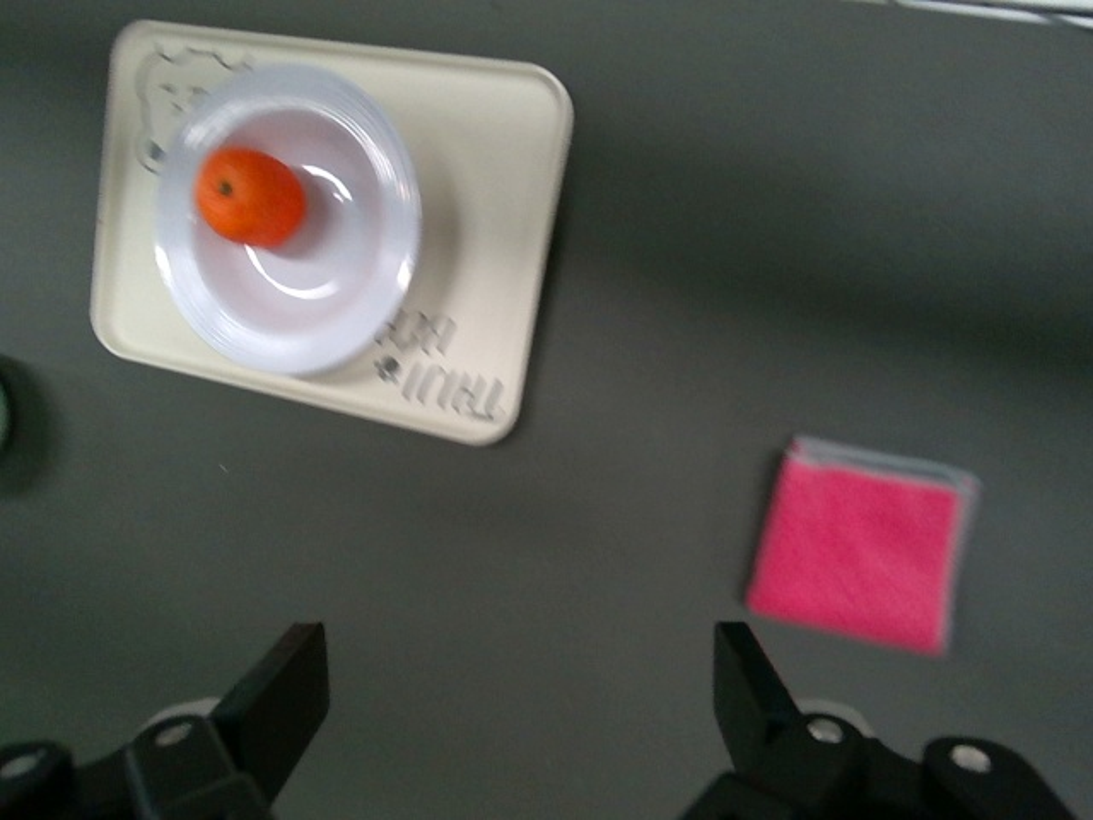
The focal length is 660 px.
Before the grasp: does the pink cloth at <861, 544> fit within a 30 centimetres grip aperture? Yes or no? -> Yes
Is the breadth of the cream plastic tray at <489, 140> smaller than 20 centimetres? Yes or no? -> No
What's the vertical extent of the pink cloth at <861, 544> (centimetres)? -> 1.8 centimetres
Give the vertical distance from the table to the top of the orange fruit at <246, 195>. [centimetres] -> 6.6 centimetres
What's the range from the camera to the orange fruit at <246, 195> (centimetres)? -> 45.7 centimetres
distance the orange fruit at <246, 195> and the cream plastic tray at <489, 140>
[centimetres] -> 17.4 centimetres
